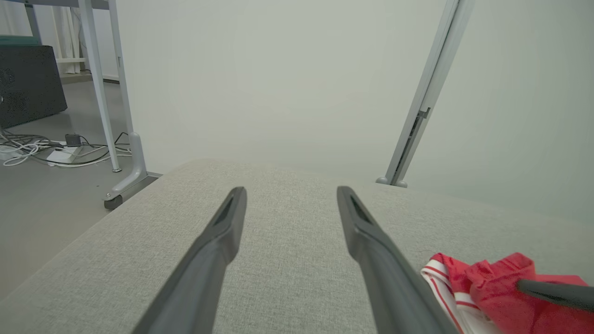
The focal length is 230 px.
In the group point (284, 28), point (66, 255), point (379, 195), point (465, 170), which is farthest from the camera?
point (465, 170)

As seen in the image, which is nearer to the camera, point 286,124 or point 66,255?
point 66,255

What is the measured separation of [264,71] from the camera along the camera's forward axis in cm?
71.0

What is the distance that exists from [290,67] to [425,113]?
44.9cm

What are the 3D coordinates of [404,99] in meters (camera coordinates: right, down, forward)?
(0.335, -0.244, 0.702)

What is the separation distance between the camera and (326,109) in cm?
73.9

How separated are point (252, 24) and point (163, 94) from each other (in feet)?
1.262

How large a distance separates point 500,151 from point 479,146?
75mm

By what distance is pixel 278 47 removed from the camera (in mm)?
676

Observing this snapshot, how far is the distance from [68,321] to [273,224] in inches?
8.39

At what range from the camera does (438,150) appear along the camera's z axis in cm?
75.2

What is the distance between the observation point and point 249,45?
681mm

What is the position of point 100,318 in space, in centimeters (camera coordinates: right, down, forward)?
(-16.5, 11.9, 18.0)

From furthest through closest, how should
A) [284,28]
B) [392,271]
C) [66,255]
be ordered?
[284,28]
[66,255]
[392,271]

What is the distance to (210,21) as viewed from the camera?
65.9 centimetres

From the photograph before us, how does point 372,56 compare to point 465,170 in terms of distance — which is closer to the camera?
point 372,56

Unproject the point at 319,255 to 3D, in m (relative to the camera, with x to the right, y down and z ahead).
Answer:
(0.026, 0.093, 0.268)

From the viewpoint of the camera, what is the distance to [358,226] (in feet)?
0.256

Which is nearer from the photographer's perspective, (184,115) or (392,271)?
(392,271)

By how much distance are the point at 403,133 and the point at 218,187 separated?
0.629 metres

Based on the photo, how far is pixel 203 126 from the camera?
0.812 meters

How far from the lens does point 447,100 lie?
0.686 m

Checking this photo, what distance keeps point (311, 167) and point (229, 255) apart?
2.483 ft
